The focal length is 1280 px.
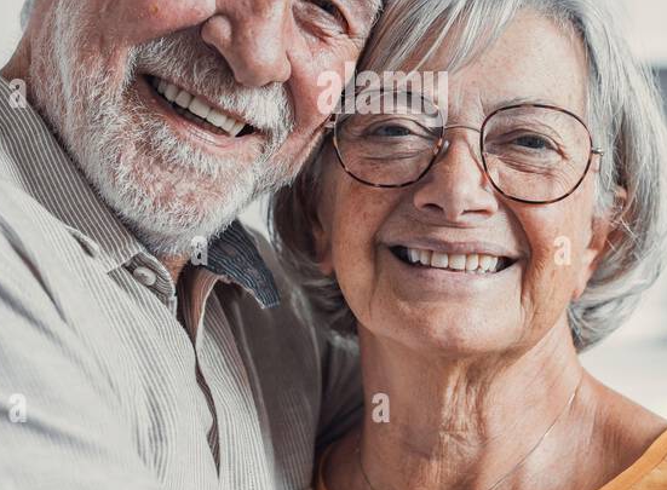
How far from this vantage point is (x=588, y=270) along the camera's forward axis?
1.03m

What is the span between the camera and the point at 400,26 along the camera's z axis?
0.93 meters

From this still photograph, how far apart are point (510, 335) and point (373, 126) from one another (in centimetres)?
18

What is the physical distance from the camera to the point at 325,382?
43.4 inches

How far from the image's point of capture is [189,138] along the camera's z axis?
2.95 feet

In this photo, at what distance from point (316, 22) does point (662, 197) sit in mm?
314

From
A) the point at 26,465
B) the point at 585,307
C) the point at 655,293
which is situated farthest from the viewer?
the point at 655,293

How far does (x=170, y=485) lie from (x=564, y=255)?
1.06 feet

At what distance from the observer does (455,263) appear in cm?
91

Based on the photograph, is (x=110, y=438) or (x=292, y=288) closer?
(x=110, y=438)

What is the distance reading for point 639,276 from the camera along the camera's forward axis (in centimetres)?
105

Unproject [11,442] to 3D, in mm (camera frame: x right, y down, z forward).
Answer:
(-182, 111, 741)

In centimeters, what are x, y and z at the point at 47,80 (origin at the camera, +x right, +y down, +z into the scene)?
(-21, -12, 94)

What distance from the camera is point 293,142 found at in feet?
3.07

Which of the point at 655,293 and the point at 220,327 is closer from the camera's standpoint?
the point at 220,327

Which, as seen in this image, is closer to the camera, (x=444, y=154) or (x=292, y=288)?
(x=444, y=154)

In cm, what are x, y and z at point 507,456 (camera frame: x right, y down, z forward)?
(13, 16, 98)

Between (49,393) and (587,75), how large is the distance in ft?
1.48

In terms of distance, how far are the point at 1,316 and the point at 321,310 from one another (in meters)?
0.38

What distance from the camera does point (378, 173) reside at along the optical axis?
93cm

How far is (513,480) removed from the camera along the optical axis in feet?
3.22

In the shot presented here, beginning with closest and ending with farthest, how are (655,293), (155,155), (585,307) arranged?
(155,155), (585,307), (655,293)

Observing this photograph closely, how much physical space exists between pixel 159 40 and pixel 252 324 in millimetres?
266
